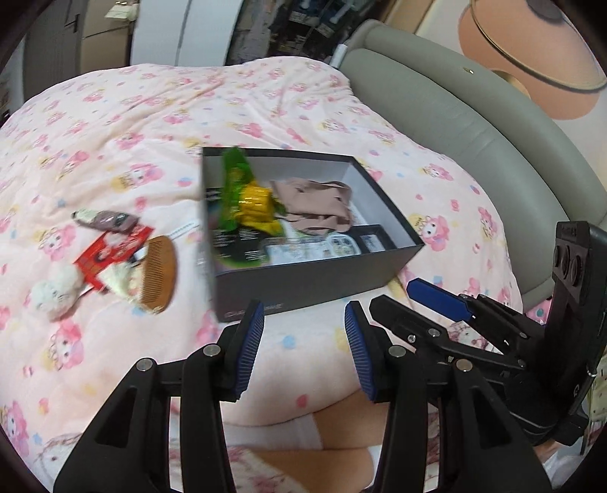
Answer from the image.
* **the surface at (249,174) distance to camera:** 31 centimeters
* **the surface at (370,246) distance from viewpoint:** 38 centimeters
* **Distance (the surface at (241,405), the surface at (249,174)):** 30 centimeters
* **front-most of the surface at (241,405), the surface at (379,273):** the surface at (241,405)
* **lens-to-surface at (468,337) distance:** 26 centimeters
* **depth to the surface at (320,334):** 29 centimeters
